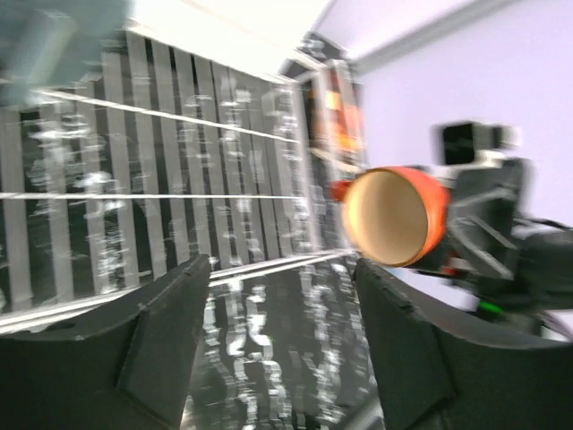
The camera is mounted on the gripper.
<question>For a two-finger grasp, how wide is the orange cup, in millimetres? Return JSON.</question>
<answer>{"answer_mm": 67}</answer>
